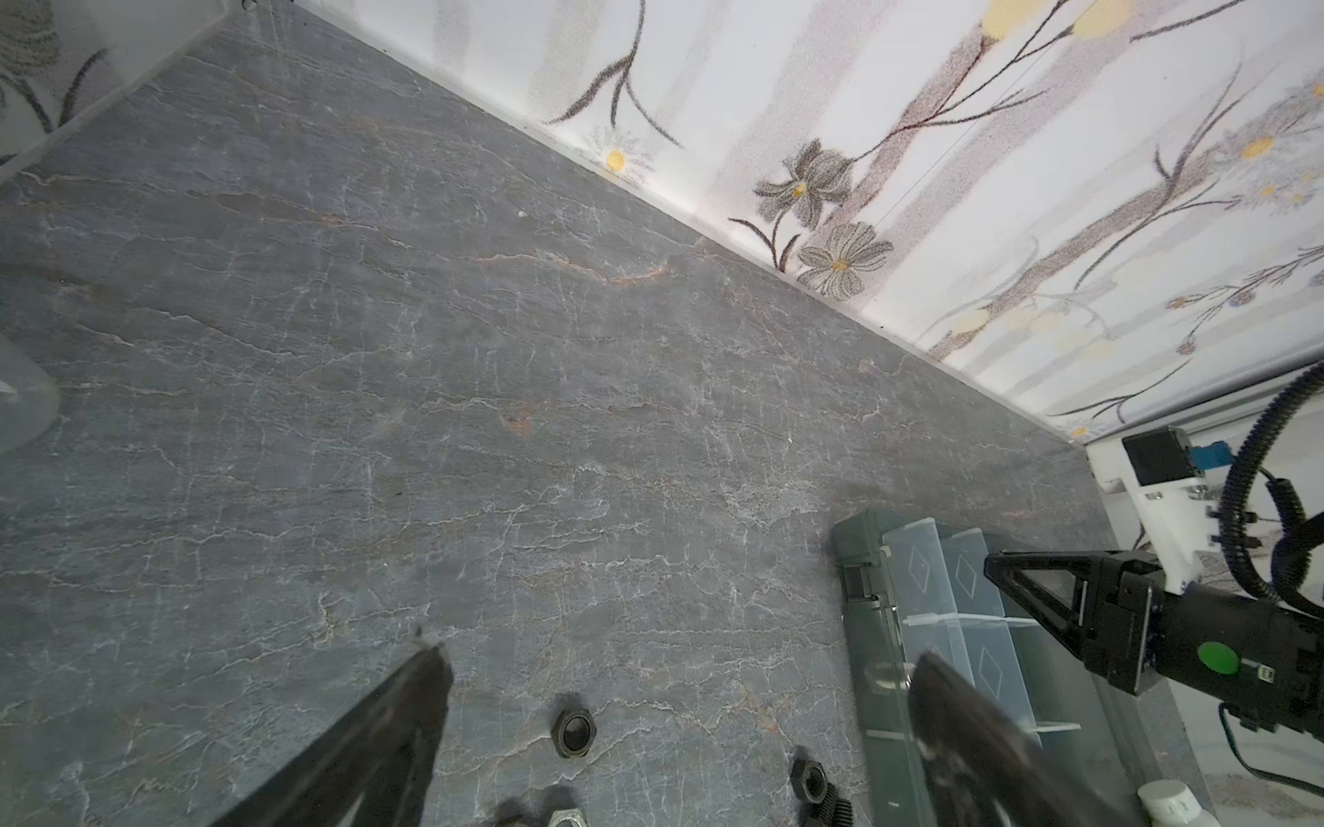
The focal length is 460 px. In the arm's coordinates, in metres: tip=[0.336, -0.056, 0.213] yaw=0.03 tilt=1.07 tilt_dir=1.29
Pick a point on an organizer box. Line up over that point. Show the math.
Organizer box: pixel (856, 543)
Going straight down, the gripper lands at: (493, 685)
Offset right in the picture: about 0.255 m
Offset up in the picture: about 0.092 m
Picture right, in the arm's axes = (cos(yaw), sin(yaw)) = (cos(0.03), sin(0.03)) = (1.000, 0.030)
Picture up, in the arm's axes = (-sin(yaw), cos(yaw)) = (-0.030, 1.000)
Move = offset right * picture right + offset up * picture up = 0.255 * (1.000, 0.030) + 0.092 * (-0.030, 1.000) = (0.252, 0.100) m
New position = tip + move = (0.336, -0.056) + (0.252, 0.100) = (0.588, 0.044) m
Length of the move = sqrt(0.252^2 + 0.100^2) = 0.271 m
Lined up before the move (within 0.02 m)? 0.271 >= 0.02, so no
